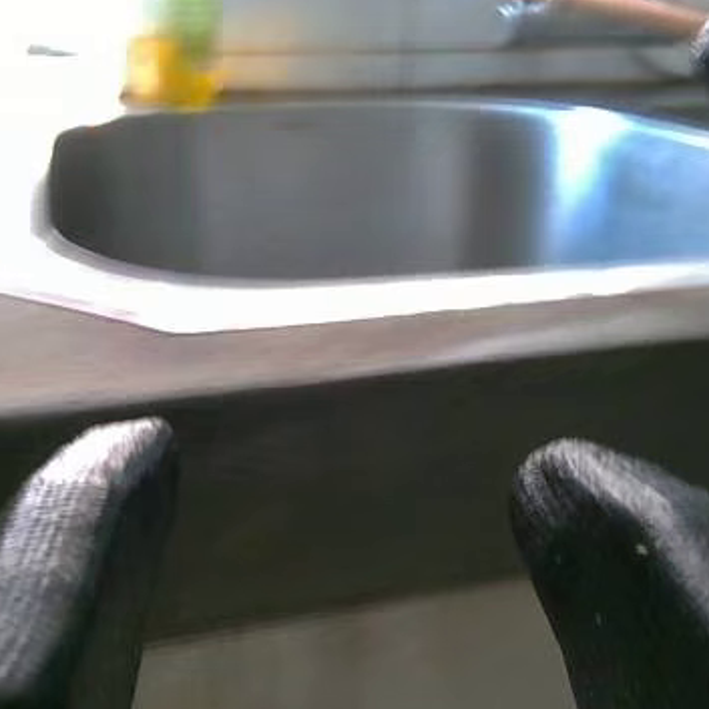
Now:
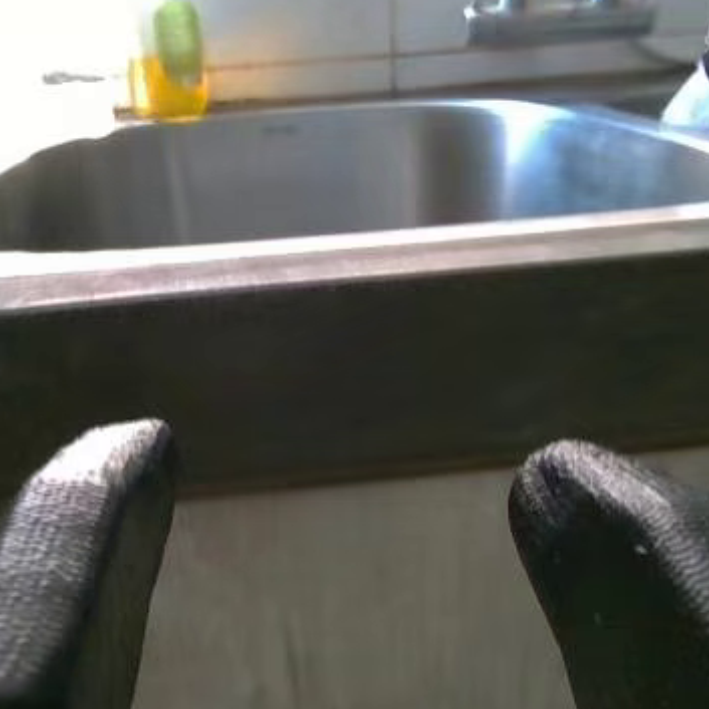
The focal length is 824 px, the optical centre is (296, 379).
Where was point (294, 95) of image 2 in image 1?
[301, 87]
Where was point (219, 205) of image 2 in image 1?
[227, 207]
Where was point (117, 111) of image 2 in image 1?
[121, 96]
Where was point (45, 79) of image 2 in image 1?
[29, 52]
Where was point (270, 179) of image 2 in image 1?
[283, 180]
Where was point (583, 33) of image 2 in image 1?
[619, 40]
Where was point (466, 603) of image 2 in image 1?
hidden
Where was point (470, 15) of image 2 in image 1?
[514, 13]
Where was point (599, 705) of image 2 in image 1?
on the gripper
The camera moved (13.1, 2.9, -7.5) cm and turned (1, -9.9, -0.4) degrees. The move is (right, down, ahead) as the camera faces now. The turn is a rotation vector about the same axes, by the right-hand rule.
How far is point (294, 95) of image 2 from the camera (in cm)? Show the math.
In image 1: (301, 87)
Lens distortion: small
Corrected for the turn = (301, 87) rotated by (-1, 9.9, 0.4) degrees = (447, 99)
Parallax in x = 447 - 294 = 153 px
Pixels from centre = 447 - 296 = 151 px
Depth = (focal length * move right - pixels from centre * move ahead) / parallax = (824 * 13.1 - 151 * (-7.5)) / 153 = (10794.4 - (-1132.5)) / 153 = 11926.9 / 153 = 78.0 cm
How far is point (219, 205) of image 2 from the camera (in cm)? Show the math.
In image 1: (227, 207)
Lens distortion: small
Corrected for the turn = (227, 207) rotated by (-1, 9.9, 0.4) degrees = (371, 222)
Parallax in x = 371 - 219 = 152 px
Pixels from centre = 371 - 296 = 75 px
Depth = (focal length * move right - pixels from centre * move ahead) / parallax = (824 * 13.1 - 75 * (-7.5)) / 152 = (10794.4 - (-562.5)) / 152 = 11356.9 / 152 = 74.7 cm
